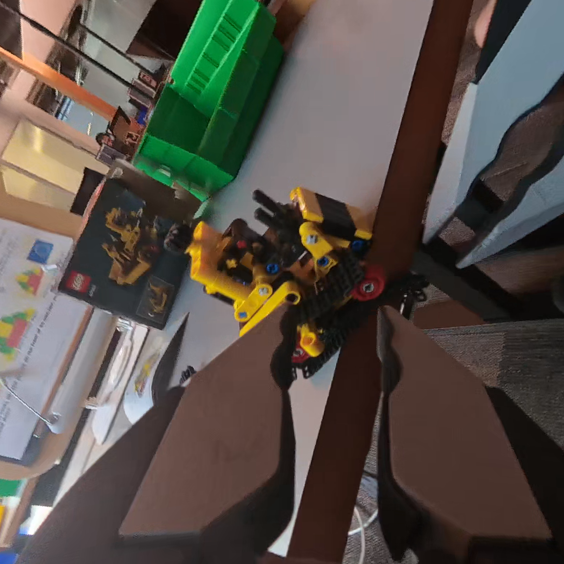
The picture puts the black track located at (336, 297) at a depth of 167 mm.
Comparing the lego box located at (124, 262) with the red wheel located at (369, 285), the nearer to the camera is the red wheel.
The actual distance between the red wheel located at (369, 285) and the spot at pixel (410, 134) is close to 106 mm.
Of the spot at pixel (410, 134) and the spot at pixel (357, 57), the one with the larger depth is the spot at pixel (357, 57).
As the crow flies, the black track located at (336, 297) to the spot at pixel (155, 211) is 424 mm.
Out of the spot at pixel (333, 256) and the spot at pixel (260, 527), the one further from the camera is the spot at pixel (333, 256).
